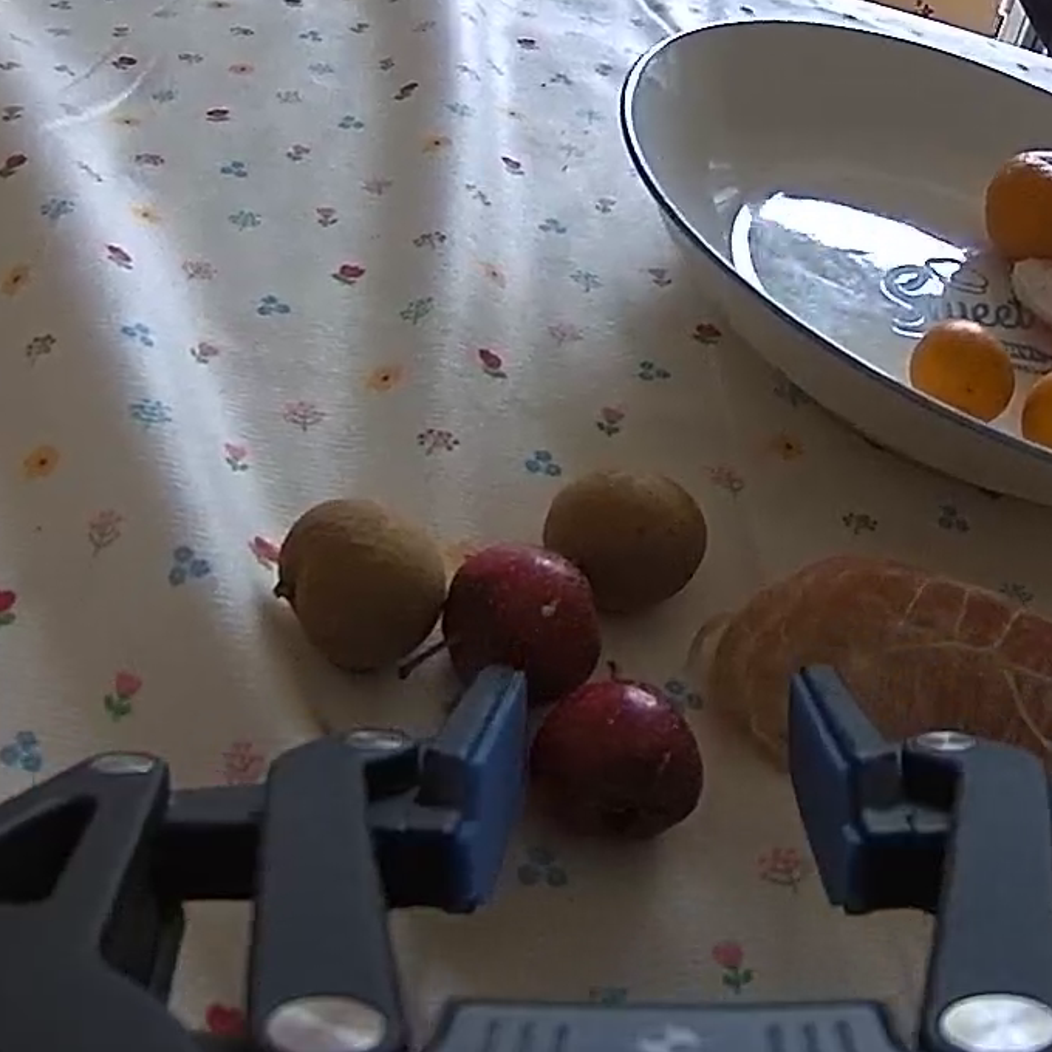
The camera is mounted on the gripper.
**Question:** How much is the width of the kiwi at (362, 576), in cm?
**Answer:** Maybe 2.7cm.

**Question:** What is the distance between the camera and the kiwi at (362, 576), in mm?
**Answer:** The camera is 171mm from the kiwi at (362, 576).

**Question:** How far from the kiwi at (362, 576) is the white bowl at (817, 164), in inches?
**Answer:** Best guess: 8.3in.

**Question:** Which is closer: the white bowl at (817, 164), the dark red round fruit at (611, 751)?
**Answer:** the dark red round fruit

